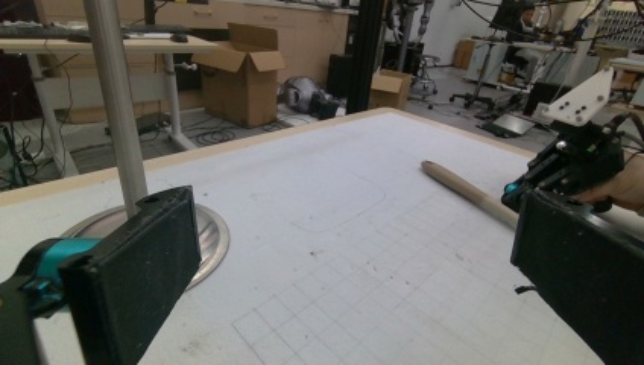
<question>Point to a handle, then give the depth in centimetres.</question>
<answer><464, 190>, 44 centimetres</answer>
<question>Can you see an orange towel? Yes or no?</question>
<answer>no</answer>
